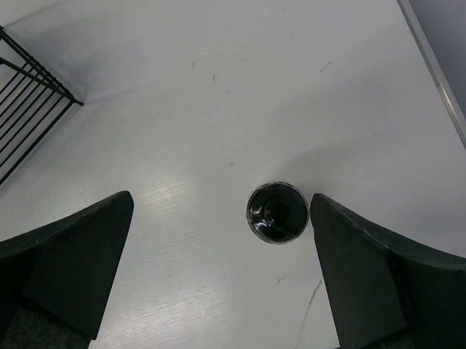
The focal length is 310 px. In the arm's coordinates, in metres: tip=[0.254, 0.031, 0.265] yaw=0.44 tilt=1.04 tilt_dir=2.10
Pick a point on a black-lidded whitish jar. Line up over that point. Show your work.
Black-lidded whitish jar: at (277, 212)
Going straight down, the gripper lands at: (250, 206)
Offset right in the image ≈ 0.025 m
Offset up in the image ≈ -0.006 m
Image right, in the arm's axes = (cos(yaw), sin(yaw)) = (cos(0.44), sin(0.44)) = (0.905, 0.426)
Image up, in the arm's axes = (-sin(yaw), cos(yaw)) = (-0.426, 0.905)
Move = offset right * image right + offset up * image up = 0.025 * (0.905, 0.426) + (-0.006) * (-0.426, 0.905) = (0.025, 0.005) m
Goal = tip + move = (0.254, 0.031) + (0.025, 0.005) = (0.279, 0.036) m
Length of the move = sqrt(0.025^2 + 0.005^2) = 0.025 m
Lined up before moving (within 0.02 m)? 0.025 >= 0.02, so no
